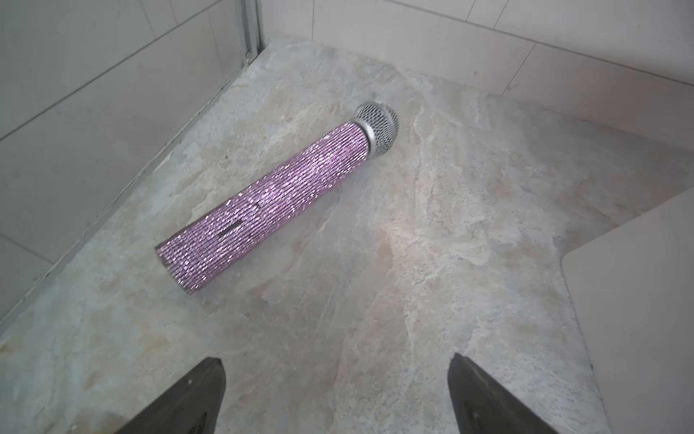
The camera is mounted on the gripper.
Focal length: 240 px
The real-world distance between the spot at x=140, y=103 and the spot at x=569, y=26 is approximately 51.2cm.
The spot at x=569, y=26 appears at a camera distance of 30.6cm.
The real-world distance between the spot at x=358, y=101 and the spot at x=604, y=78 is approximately 34.5cm.
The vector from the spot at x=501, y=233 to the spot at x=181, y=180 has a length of 30.1cm.
